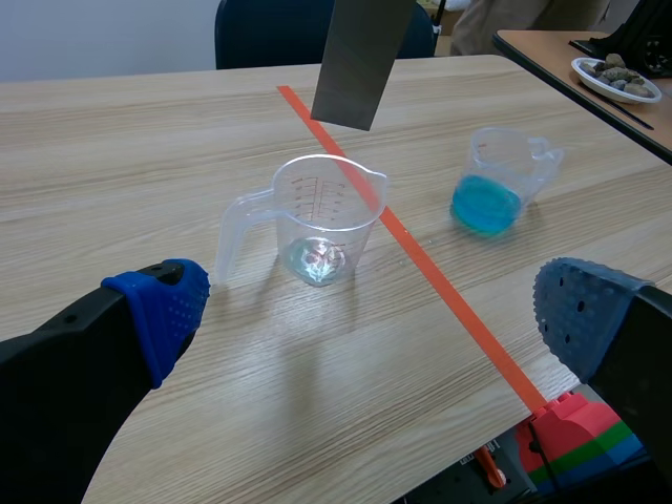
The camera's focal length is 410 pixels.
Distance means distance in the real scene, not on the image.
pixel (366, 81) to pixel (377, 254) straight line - 23.1 centimeters
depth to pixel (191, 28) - 115.7 centimeters
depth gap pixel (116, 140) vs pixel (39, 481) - 41.0 centimeters
